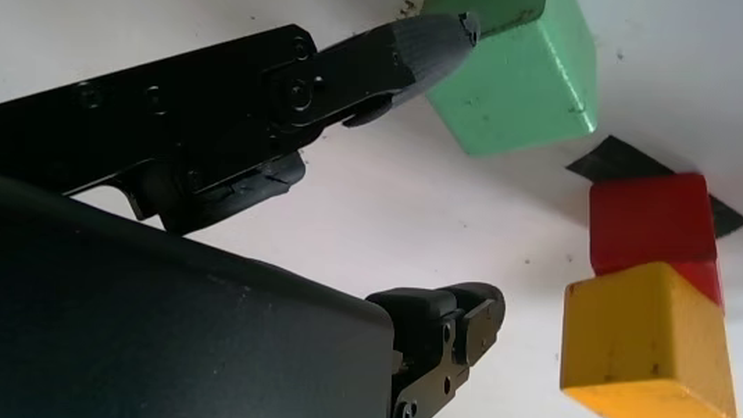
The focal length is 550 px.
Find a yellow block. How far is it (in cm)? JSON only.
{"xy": [646, 363], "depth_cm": 19.7}
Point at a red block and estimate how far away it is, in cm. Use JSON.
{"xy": [646, 220], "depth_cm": 23.9}
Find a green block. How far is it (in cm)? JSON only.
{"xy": [522, 92], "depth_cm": 17.8}
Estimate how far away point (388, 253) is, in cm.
36.9
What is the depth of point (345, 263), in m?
0.395
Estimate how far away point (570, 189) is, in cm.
27.7
